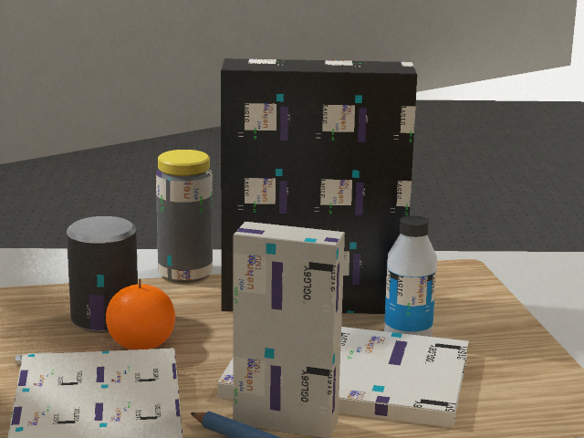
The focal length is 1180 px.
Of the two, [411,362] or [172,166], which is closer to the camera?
[411,362]

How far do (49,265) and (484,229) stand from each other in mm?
2781

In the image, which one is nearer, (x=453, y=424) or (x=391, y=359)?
(x=453, y=424)

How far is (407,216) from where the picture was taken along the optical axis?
1247mm

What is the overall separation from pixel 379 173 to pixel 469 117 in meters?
4.282

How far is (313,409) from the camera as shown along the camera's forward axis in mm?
1063

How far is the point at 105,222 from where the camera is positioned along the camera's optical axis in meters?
1.276

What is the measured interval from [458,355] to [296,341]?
0.227m

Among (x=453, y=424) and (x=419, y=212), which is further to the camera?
(x=419, y=212)

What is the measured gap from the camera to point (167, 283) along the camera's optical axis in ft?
4.596

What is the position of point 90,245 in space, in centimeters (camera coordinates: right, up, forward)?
(-21.0, -2.8, 123.2)

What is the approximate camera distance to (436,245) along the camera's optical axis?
3900 mm

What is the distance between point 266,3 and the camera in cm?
521.0

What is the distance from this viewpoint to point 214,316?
1.316 meters

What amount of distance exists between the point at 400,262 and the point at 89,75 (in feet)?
12.232

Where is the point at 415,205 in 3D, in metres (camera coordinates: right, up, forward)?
(0.449, 0.048, 4.278)

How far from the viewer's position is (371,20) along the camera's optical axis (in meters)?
5.604

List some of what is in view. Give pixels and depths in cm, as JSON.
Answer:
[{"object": "box", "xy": [287, 328], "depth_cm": 104.2}, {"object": "jar", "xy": [184, 215], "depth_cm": 136.8}]
